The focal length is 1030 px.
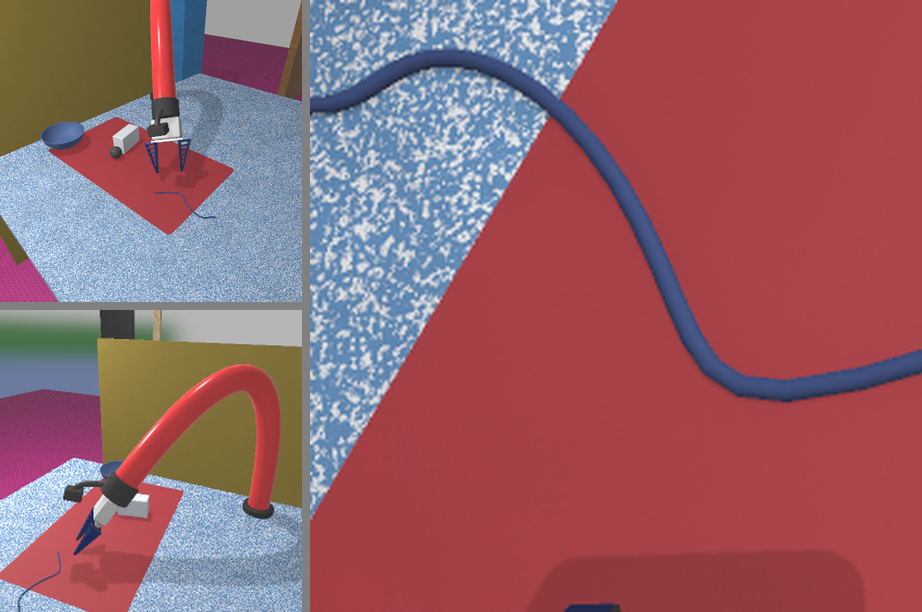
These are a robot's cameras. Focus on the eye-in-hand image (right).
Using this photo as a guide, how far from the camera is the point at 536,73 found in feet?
0.66

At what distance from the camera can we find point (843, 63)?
0.558 feet

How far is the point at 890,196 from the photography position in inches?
6.26

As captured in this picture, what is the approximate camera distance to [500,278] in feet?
0.62
